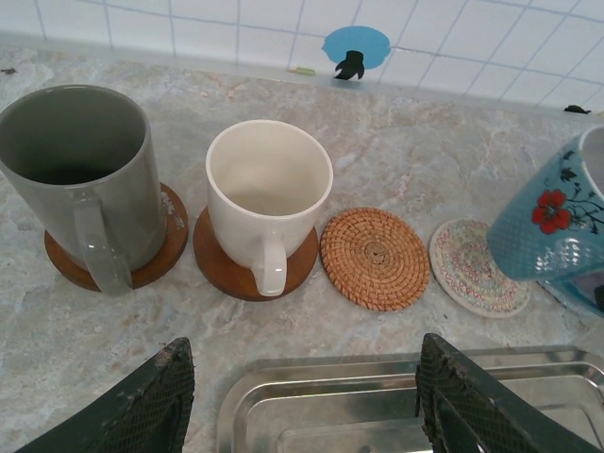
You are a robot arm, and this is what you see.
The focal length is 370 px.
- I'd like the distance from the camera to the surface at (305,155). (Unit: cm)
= 26.2
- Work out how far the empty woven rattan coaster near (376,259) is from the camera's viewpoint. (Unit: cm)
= 34.5
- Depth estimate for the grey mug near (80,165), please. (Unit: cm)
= 26.1
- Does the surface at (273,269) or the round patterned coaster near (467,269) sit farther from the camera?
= round patterned coaster near (467,269)
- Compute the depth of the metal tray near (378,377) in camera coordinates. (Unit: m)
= 0.287
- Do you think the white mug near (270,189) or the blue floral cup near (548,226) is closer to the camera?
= blue floral cup
